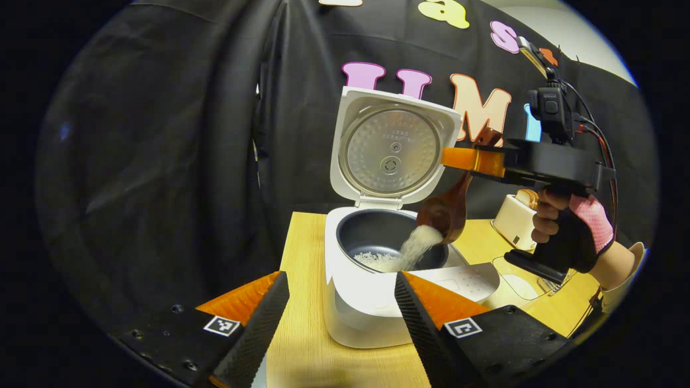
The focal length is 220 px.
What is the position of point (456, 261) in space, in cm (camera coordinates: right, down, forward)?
(16.9, 11.8, 27.2)

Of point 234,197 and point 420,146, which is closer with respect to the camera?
point 420,146

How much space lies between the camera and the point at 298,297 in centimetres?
33.5

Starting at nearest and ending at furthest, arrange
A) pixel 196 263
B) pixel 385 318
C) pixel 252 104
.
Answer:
pixel 385 318 → pixel 196 263 → pixel 252 104

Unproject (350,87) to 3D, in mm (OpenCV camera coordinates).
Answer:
(9, -187, 289)

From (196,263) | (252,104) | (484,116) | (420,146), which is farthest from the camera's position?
(484,116)

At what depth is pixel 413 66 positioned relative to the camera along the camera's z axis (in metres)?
0.567

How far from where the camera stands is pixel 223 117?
0.446 m

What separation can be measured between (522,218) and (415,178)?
0.503 m

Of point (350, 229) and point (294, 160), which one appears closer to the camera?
point (350, 229)

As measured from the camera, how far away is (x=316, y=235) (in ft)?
1.753

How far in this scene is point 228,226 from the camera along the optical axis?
0.566 m

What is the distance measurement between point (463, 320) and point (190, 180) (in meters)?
0.500

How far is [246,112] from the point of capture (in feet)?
1.653

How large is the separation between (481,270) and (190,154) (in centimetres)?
55.7

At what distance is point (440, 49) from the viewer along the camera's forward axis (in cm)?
52.8

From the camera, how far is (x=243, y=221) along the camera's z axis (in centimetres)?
61.8

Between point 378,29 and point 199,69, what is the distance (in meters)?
0.602

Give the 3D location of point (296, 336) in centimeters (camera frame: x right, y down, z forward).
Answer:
(-7.4, 25.3, 24.8)

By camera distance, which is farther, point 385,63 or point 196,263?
point 385,63

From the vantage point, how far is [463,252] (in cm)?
53.8

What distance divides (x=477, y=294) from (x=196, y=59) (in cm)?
63.7

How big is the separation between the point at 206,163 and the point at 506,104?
1080mm
